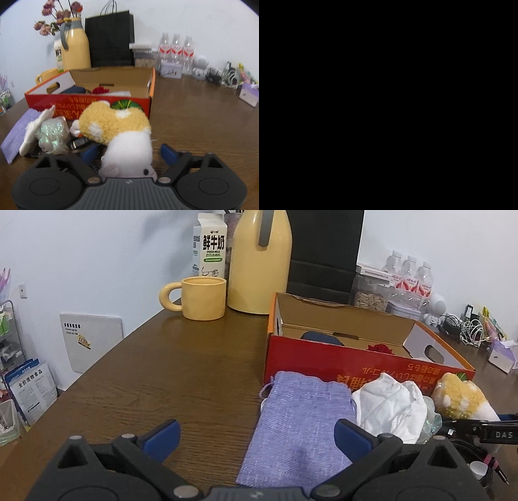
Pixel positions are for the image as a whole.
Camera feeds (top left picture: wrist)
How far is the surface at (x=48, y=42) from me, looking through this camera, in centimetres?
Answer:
64.3
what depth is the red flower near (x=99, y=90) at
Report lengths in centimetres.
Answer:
30.4
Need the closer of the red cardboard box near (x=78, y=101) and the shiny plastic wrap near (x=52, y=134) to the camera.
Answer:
shiny plastic wrap
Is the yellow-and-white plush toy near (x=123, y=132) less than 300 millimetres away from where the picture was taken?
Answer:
Yep
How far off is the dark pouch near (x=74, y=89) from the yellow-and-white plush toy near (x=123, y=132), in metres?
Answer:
0.273
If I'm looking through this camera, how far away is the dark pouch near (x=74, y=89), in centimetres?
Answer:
32.9
